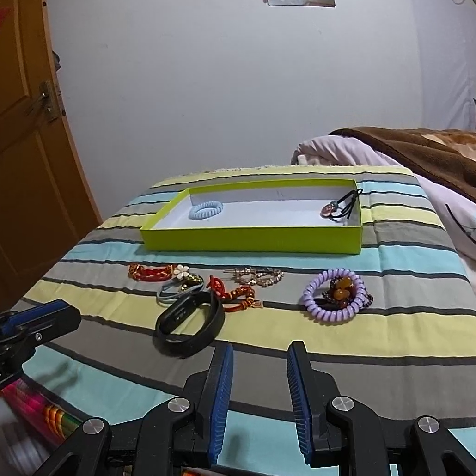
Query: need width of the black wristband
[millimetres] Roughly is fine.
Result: To fit around the black wristband, the fingers should spread 68 mm.
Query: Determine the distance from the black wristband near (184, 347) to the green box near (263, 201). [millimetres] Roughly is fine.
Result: As the crow flies, the black wristband near (184, 347) to the green box near (263, 201) is 293 mm.
